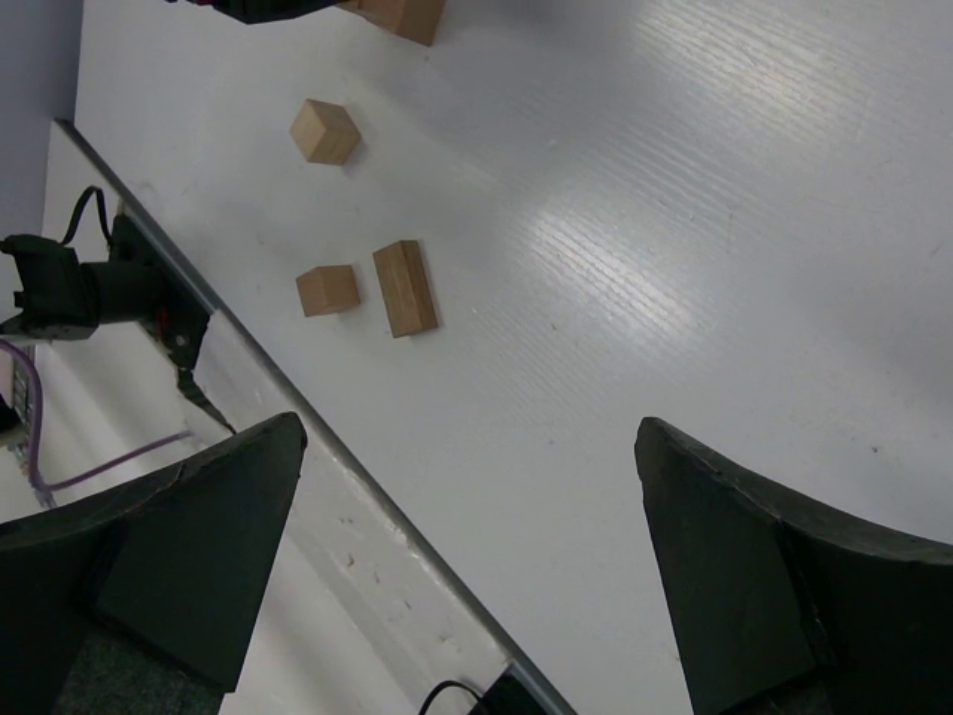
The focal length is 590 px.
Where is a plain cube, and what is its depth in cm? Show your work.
Position in the image: (325, 134)
Opposite edges: (297, 119), (353, 149)
Size in pixels = sqrt((353 - 297)**2 + (149 - 119)**2) = 64 px
Actual size ~ 4.1 cm
Depth = focal length * actual size / size in pixels = 590 * 4.1 / 64 = 37.8 cm
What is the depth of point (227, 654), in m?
0.11
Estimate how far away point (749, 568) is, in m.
0.08
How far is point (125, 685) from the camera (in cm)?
8.0
